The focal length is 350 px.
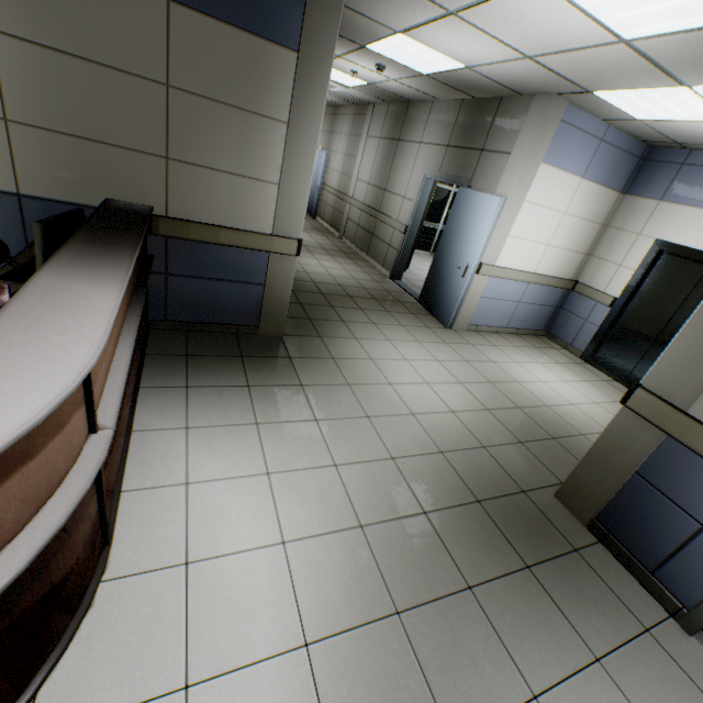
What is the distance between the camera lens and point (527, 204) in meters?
5.09

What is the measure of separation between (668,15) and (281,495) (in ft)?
13.2

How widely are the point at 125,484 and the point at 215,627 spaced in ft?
3.21

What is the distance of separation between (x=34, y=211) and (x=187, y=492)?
2559mm

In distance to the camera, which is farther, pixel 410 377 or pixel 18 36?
pixel 410 377

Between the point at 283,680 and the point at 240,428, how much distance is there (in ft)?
5.08

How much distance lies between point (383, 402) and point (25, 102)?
3585 mm

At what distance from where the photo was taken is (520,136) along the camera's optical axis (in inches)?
186

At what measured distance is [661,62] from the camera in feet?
9.48

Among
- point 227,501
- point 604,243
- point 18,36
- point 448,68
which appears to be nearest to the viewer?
point 227,501

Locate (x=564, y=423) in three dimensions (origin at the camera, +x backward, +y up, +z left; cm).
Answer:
(-404, -83, -244)

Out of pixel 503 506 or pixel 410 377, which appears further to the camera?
pixel 410 377

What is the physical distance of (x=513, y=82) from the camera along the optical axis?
14.3 feet

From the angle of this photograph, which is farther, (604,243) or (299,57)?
(604,243)

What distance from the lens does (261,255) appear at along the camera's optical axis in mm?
3598

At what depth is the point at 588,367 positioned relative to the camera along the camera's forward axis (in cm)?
591

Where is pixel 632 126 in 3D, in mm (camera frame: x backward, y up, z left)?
(-4699, 3003, -3752)

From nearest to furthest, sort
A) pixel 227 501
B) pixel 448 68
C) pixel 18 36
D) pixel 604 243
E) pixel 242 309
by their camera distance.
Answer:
1. pixel 227 501
2. pixel 18 36
3. pixel 242 309
4. pixel 448 68
5. pixel 604 243

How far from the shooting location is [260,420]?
9.29 feet

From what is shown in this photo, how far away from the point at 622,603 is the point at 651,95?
459 centimetres

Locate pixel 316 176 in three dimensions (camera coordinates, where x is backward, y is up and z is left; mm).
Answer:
(-11578, 5771, 1140)

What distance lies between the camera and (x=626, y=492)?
2484mm

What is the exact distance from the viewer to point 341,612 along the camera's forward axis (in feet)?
5.82
